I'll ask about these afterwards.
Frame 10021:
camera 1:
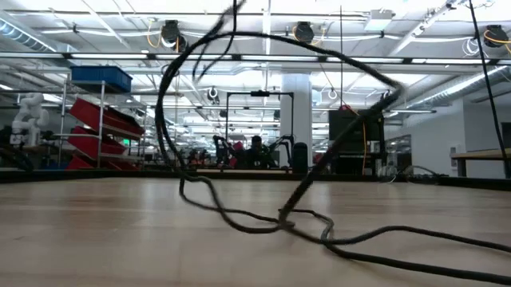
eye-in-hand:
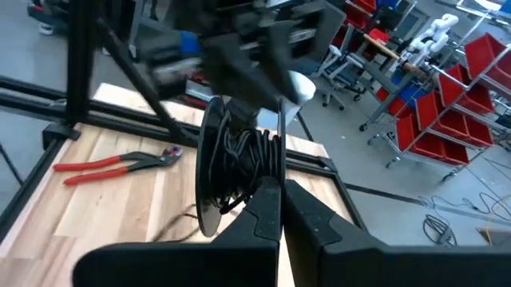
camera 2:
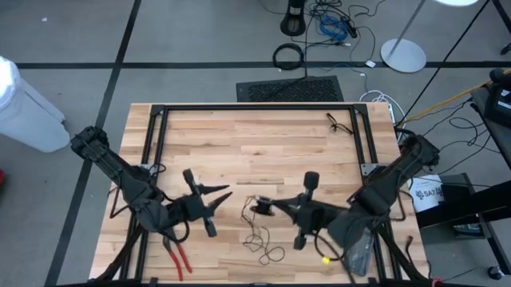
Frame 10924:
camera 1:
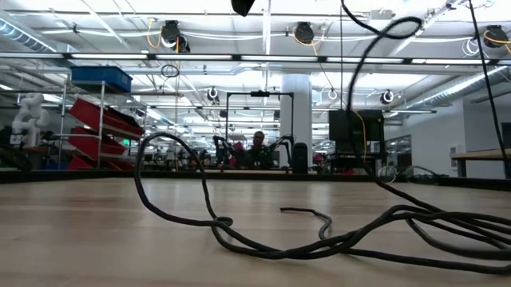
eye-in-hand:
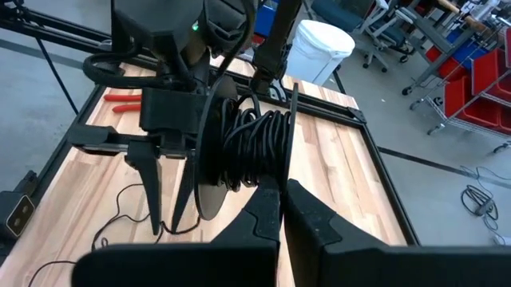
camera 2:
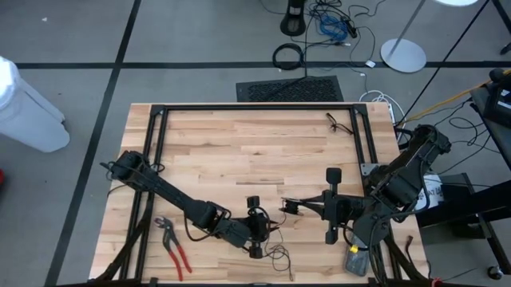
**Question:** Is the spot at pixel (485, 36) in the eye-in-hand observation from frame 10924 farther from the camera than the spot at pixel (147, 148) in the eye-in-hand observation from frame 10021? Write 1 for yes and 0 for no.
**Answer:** 1

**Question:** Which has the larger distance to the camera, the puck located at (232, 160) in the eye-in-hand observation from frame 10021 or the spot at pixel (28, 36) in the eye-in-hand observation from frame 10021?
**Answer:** The spot at pixel (28, 36) in the eye-in-hand observation from frame 10021.

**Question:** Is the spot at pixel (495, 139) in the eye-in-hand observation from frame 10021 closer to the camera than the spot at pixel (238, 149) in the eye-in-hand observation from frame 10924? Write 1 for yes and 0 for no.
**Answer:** 0

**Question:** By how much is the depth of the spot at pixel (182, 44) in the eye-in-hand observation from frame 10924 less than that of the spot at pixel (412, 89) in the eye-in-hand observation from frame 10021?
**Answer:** 2.90 m.

